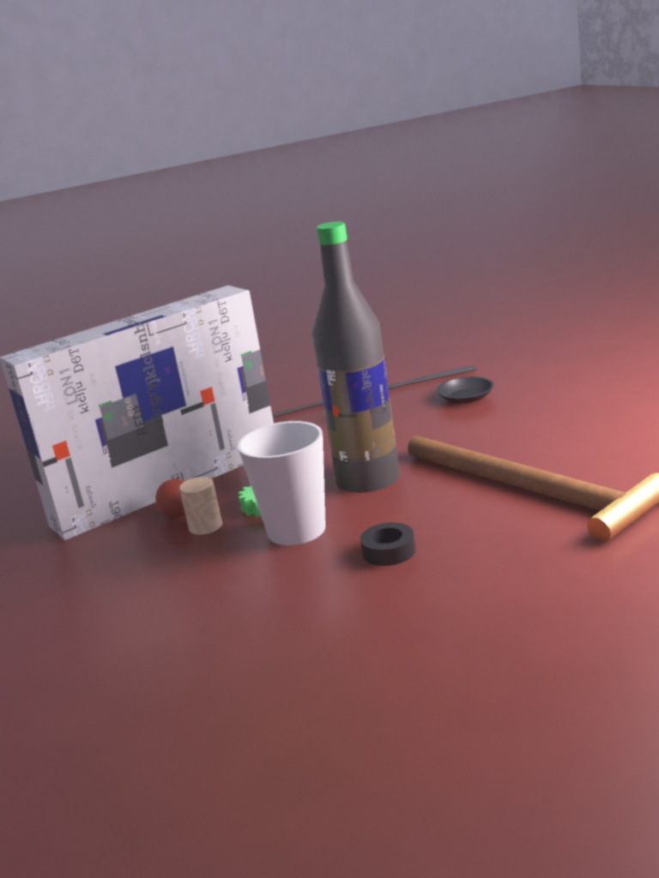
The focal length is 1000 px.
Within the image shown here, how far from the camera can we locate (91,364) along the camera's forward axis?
3.659 feet

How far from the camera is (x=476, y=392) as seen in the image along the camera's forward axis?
136.6 cm

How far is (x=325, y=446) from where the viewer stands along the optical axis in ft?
4.22

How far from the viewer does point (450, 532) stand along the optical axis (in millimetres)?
1038

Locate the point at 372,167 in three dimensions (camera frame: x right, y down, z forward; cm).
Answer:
(14.2, -89.3, 329.6)

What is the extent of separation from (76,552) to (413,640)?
0.43m

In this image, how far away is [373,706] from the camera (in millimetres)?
802

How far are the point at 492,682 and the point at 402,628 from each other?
0.11 m

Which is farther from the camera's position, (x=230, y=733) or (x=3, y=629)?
(x=3, y=629)

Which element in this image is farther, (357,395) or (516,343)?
(516,343)

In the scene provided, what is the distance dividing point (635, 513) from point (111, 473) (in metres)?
0.58

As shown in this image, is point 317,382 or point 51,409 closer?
point 51,409

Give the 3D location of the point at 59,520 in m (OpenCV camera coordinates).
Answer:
(-0.307, 0.093, 1.140)

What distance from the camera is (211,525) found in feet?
3.65

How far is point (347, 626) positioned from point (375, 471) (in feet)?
0.88

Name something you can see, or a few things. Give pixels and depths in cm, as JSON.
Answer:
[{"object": "hammer", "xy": [550, 485], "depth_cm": 105.8}, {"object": "bottle", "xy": [352, 375], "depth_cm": 109.1}]

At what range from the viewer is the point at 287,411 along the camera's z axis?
4.607 ft

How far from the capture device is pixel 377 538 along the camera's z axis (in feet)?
3.37
